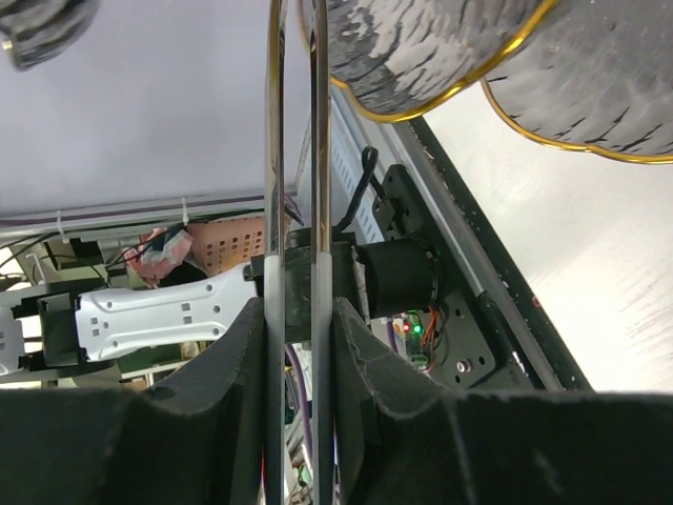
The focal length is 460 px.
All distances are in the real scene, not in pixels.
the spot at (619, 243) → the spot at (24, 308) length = 46cm
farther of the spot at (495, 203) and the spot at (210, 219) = the spot at (210, 219)
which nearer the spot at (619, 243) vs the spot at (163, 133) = the spot at (619, 243)
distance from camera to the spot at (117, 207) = 64cm
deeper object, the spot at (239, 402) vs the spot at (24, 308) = the spot at (24, 308)
